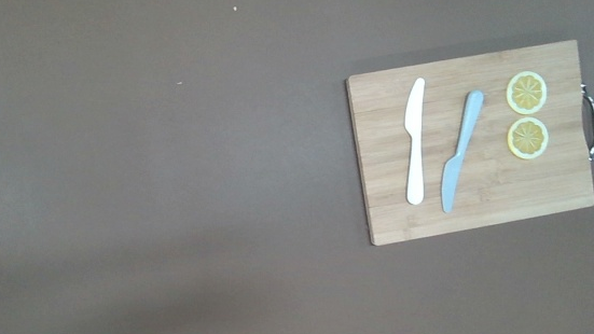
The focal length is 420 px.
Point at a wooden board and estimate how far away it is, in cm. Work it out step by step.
Pixel: (501, 189)
Edges: (359, 161), (583, 124)
Size in the image = √((583 - 359)² + (161 - 124)²) = 227 px
Actual size ≈ 32.8 cm
Depth = focal length · actual size / size in the image = 420 · 32.8 / 227 = 60.7 cm
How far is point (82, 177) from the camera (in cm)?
57.3
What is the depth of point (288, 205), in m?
0.588
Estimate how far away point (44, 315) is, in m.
0.584
